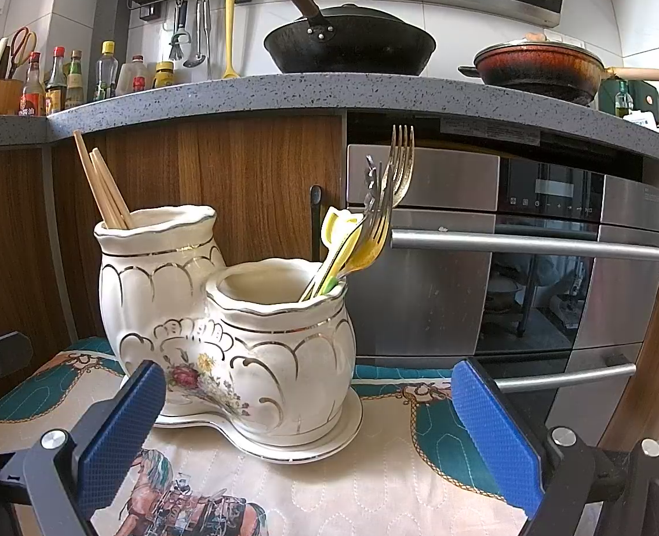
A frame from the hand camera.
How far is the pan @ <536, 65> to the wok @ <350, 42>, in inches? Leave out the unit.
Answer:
14.9
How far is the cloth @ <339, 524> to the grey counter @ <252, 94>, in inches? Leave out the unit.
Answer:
16.6
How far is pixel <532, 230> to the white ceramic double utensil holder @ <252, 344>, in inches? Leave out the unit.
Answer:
16.7
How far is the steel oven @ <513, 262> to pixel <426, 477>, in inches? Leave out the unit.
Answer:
13.8
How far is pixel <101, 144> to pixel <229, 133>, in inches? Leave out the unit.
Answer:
8.2
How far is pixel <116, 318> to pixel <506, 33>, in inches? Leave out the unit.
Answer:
47.2
